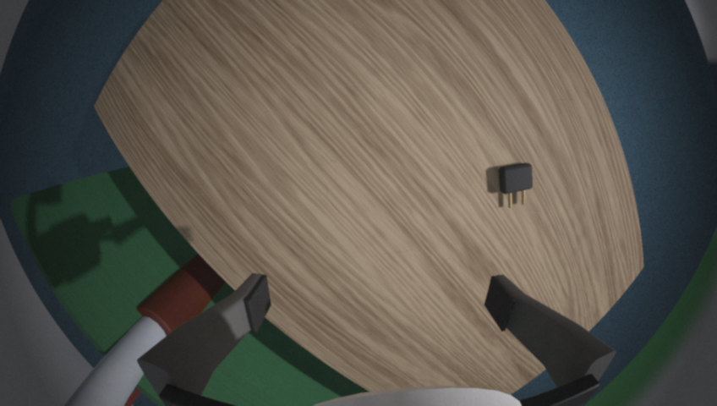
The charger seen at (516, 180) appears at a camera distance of 9.8 inches.
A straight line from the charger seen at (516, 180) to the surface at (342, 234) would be 7.7 inches long.
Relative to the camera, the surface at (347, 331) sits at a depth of 12.2 inches.
